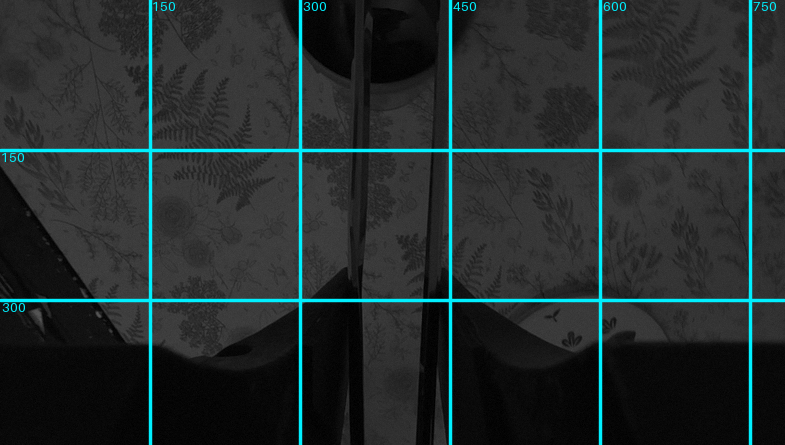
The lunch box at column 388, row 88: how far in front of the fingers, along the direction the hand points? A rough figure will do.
Roughly 5 inches
